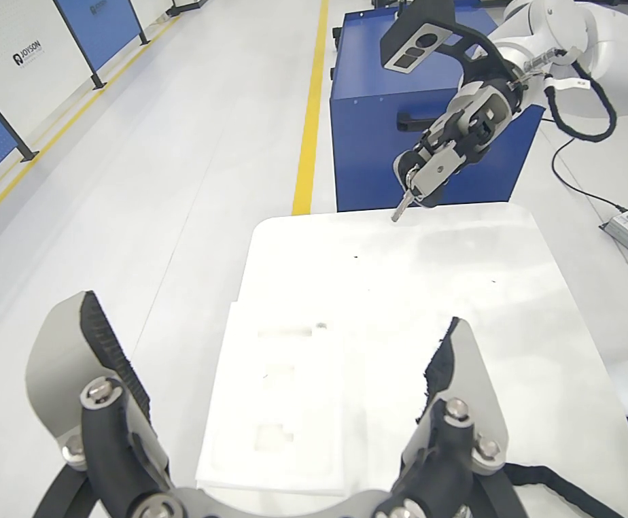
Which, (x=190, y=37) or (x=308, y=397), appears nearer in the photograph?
(x=308, y=397)

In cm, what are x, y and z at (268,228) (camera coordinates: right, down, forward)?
(-10.9, -7.3, 79.0)

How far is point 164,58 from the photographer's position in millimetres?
3961

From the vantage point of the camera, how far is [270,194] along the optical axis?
189.7 cm

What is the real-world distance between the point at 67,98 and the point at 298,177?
3034 millimetres

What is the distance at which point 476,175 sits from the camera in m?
0.77

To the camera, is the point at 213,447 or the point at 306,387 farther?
the point at 306,387

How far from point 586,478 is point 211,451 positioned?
1.609 ft

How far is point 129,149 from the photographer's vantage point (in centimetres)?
251.2

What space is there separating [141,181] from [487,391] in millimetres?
2478

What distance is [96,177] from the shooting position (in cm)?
230.4

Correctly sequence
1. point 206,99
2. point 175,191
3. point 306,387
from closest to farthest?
point 306,387, point 175,191, point 206,99

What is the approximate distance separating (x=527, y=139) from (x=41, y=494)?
1728 millimetres

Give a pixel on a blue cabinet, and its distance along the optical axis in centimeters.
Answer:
[374,134], 73.9 centimeters

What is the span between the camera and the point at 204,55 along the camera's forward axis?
3753 millimetres

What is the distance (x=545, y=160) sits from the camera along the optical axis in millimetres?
1852

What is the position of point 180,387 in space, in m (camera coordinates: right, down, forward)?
(-0.505, 0.484, 1.141)

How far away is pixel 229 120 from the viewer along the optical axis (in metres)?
2.59
